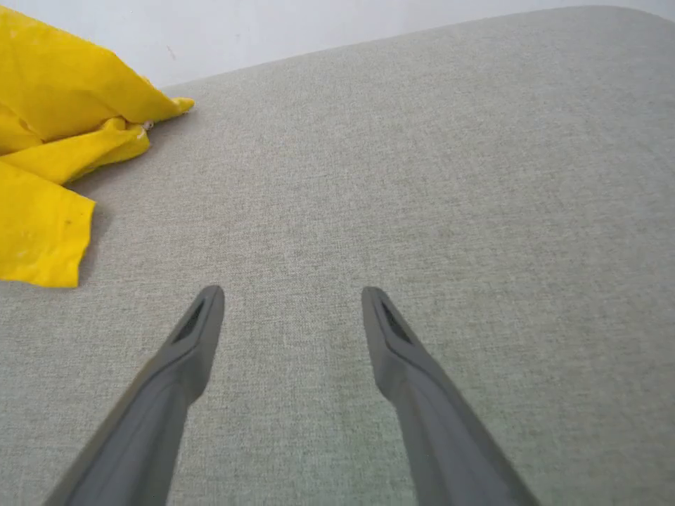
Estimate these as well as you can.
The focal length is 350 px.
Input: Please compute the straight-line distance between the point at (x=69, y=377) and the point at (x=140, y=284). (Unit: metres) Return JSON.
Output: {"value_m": 0.054}
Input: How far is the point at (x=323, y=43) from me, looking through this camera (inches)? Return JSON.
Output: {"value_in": 19.6}
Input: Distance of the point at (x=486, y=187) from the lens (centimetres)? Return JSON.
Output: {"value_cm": 18.9}
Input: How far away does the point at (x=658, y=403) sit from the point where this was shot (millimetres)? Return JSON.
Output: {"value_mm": 127}
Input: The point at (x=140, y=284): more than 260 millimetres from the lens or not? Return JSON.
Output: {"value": false}
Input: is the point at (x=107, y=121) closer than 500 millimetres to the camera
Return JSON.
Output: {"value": true}
